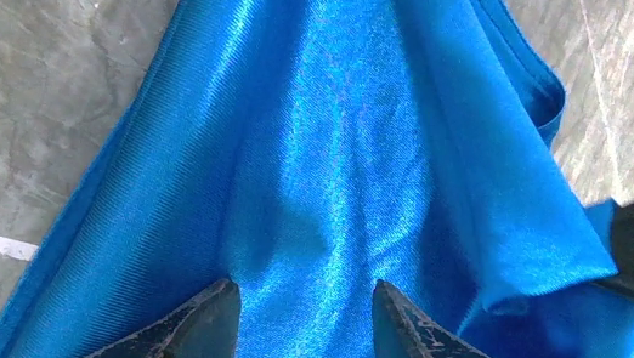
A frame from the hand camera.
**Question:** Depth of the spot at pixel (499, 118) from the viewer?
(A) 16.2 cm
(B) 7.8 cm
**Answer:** A

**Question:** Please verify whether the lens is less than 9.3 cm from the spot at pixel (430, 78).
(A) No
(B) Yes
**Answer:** A

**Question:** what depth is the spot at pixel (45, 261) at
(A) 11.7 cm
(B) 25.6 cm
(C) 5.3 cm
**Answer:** A

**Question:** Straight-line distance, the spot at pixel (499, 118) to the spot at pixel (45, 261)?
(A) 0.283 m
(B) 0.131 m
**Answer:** B

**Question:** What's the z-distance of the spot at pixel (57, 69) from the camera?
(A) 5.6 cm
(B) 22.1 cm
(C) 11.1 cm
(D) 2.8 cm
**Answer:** C

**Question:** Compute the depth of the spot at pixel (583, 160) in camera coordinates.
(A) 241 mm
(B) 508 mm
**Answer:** A

